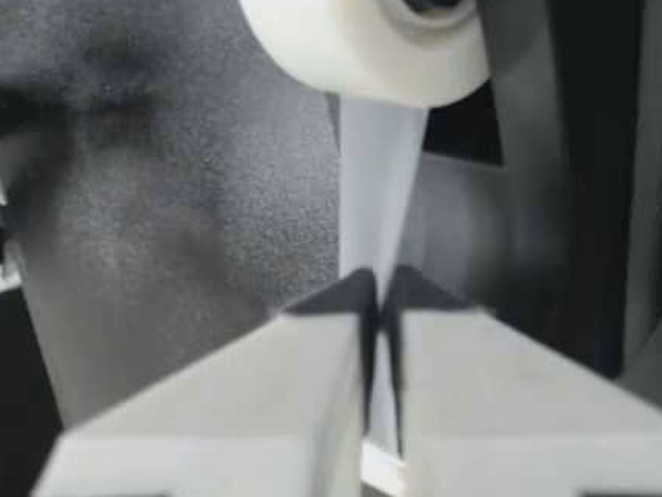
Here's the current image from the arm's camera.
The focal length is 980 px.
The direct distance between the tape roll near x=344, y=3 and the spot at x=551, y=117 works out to 34 millimetres.
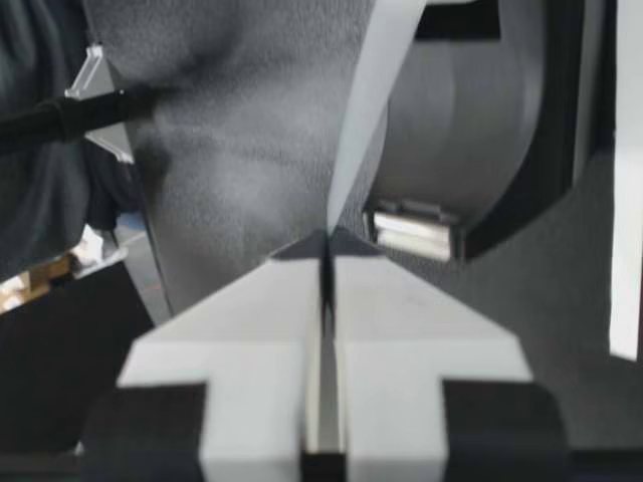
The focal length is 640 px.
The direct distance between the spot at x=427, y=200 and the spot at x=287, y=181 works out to 139 millimetres.
